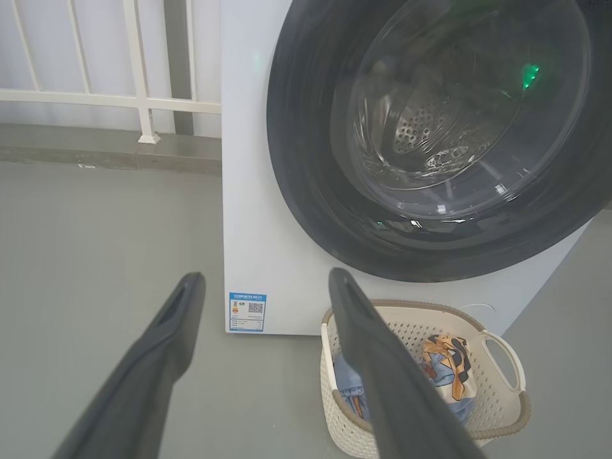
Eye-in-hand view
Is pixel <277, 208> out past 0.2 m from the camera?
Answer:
yes
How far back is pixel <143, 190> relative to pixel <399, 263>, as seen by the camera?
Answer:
It's 0.502 m deeper.
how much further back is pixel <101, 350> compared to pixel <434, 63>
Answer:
Just about 0.156 m.
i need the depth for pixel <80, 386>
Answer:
Pixel <80, 386> sits about 0.480 m away.
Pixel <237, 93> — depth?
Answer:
Roughly 0.345 m from the viewpoint.
